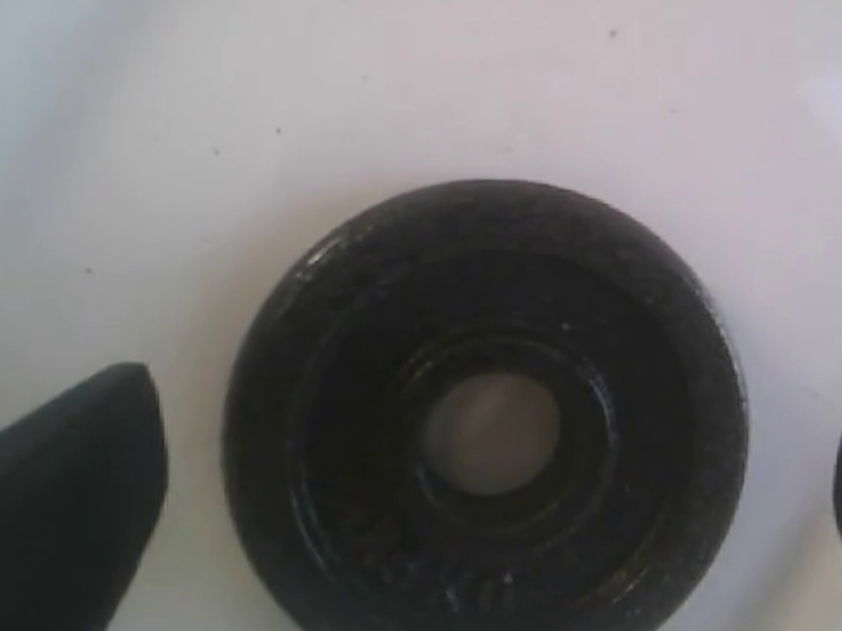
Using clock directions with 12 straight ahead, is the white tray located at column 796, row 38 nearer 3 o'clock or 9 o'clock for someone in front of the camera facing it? 9 o'clock
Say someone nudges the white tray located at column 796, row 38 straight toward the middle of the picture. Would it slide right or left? left
